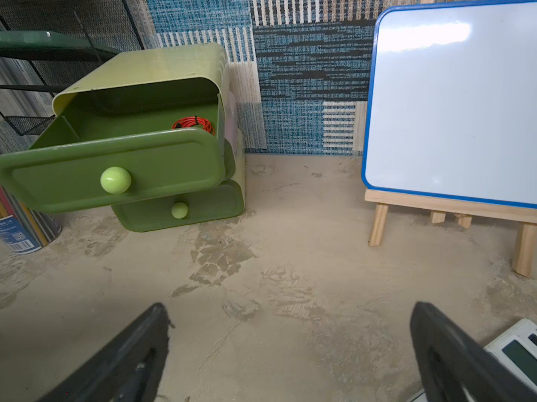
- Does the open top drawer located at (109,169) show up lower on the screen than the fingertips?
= no
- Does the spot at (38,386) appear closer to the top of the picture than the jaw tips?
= no
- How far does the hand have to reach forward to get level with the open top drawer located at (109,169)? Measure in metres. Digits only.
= 0.155
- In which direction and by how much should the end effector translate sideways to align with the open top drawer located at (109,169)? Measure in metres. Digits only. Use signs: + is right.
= -0.175
